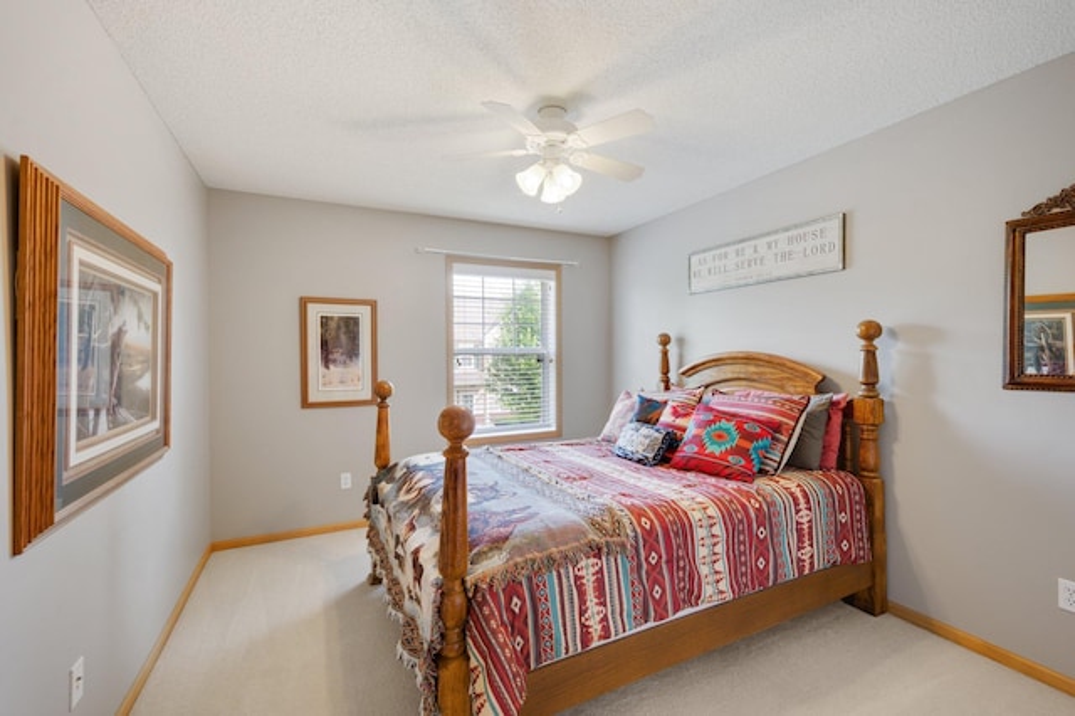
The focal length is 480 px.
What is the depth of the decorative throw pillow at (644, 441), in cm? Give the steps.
Edge pixels: (619, 433), (672, 451)
Physical size ≈ 32.8 cm
Size in the image = √((672 - 619)² + (451 - 433)²) = 56 px
Depth = focal length × physical size / size in the image = 480 × 32.8 / 56 = 281.1 cm
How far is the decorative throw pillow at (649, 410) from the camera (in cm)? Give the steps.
Edge pixels: (635, 398), (666, 404)
Physical size ≈ 20.1 cm
Size in the image = √((666 - 635)² + (404 - 398)²) = 32 px
Depth = focal length × physical size / size in the image = 480 × 20.1 / 32 = 301.5 cm
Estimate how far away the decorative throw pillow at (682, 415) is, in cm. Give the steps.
Edge pixels: (703, 388), (677, 438)
Physical size ≈ 34.4 cm
Size in the image = √((703 - 677)² + (438 - 388)²) = 56 px
Depth = focal length × physical size / size in the image = 480 × 34.4 / 56 = 294.9 cm
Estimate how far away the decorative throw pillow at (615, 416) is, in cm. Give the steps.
Edge pixels: (631, 391), (607, 442)
Physical size ≈ 38.7 cm
Size in the image = √((631 - 607)² + (442 - 391)²) = 56 px
Depth = focal length × physical size / size in the image = 480 × 38.7 / 56 = 331.7 cm
